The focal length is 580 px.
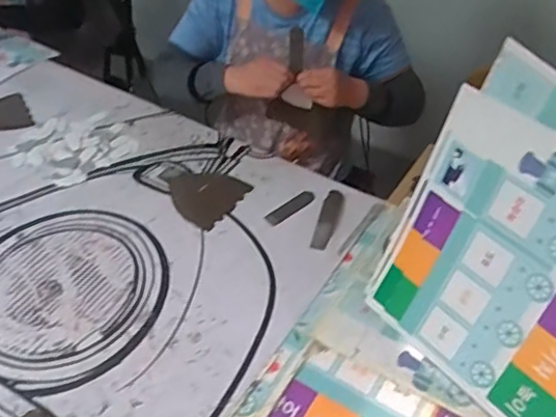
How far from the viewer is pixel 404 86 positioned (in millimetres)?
1343

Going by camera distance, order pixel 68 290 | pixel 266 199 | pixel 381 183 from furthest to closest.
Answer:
1. pixel 381 183
2. pixel 266 199
3. pixel 68 290

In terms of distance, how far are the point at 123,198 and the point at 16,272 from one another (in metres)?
0.244

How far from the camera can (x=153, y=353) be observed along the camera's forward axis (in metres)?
0.940

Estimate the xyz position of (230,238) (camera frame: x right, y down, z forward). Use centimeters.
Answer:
(-9.1, 5.7, 111.5)

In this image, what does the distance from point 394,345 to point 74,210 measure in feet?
2.273

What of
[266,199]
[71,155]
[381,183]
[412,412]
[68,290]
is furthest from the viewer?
[381,183]

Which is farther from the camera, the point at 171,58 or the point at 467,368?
the point at 171,58

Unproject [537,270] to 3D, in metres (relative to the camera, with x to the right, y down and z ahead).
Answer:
(0.360, 0.086, 0.795)

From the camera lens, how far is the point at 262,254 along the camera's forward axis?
3.568ft

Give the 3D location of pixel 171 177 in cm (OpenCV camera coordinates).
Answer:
(-22.5, -6.5, 123.3)

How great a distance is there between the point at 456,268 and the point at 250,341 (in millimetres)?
349

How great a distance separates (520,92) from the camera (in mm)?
770

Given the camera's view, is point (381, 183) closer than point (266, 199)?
No

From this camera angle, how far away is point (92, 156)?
1.295m

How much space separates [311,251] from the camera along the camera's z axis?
1.079 metres

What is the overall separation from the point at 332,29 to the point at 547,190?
65.7 centimetres

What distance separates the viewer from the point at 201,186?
1216 millimetres

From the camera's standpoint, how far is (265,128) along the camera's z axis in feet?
4.421

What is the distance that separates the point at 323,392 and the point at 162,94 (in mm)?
803

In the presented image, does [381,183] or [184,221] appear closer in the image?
[184,221]

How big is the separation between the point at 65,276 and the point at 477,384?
72.8 centimetres

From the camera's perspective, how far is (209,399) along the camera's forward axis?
0.882m
